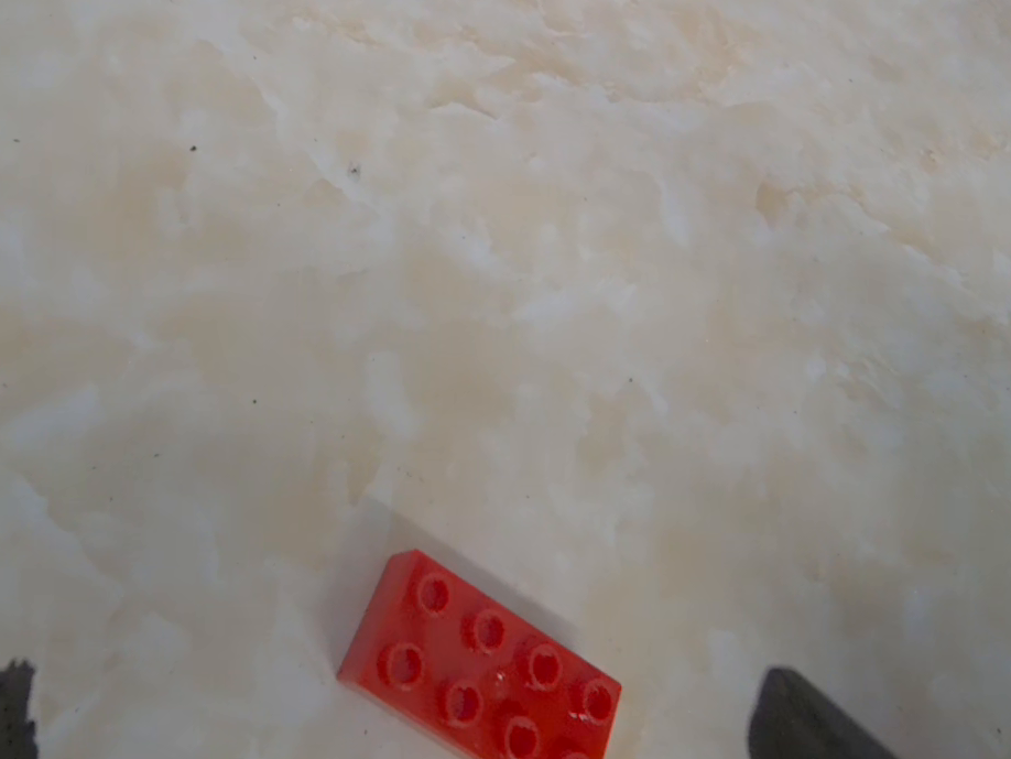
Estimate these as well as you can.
Q: What's the end-to-end length of the red lego brick at pixel column 452, row 659 in cm?
A: Looks like 6.7cm.
Q: So how far away from us is the red lego brick at pixel column 452, row 659 in this picture in cm?
A: The depth is 17.6cm.
